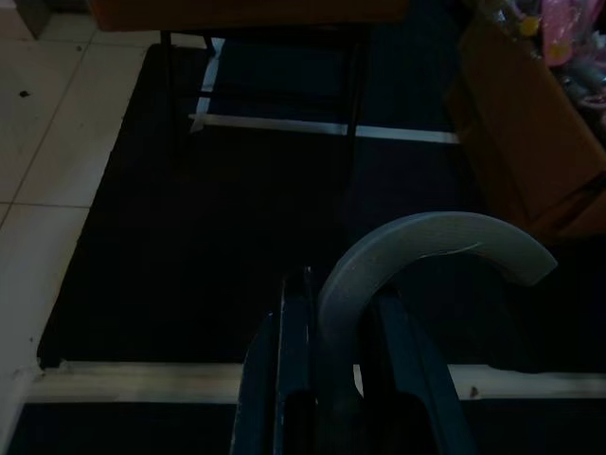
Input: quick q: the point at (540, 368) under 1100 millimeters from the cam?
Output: Yes.
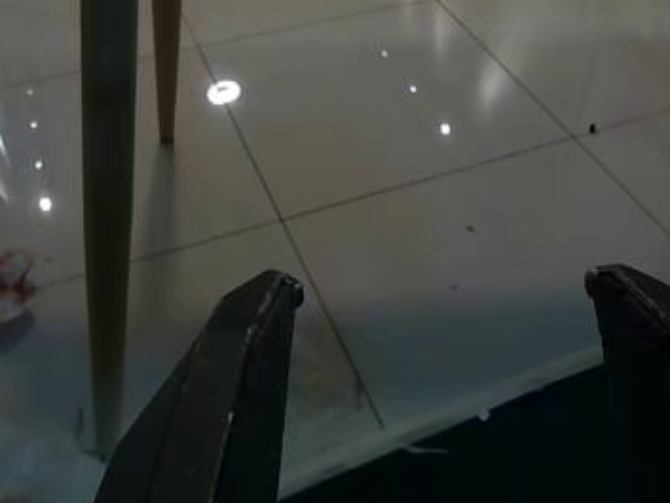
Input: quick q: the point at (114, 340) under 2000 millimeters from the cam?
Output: Yes.
